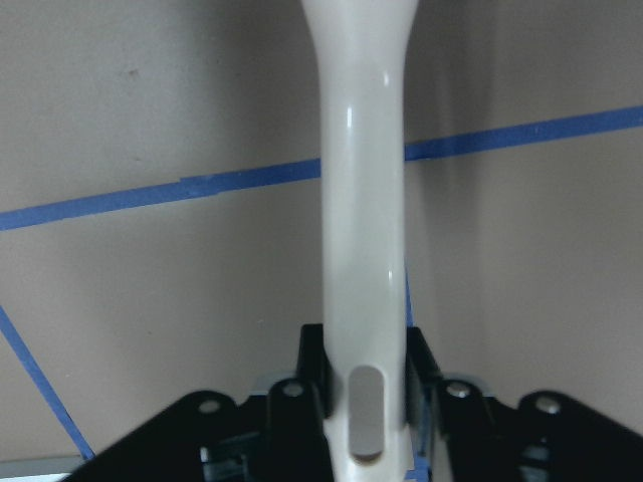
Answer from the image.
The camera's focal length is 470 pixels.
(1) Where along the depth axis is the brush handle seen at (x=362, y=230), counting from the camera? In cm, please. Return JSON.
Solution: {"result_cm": 12.8}
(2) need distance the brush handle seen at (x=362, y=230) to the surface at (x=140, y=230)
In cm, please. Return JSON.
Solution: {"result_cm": 16.3}
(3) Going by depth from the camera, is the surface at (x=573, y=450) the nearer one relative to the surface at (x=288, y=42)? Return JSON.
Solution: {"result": true}
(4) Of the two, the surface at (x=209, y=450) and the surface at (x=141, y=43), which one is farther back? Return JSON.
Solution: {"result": "surface at (x=141, y=43)"}
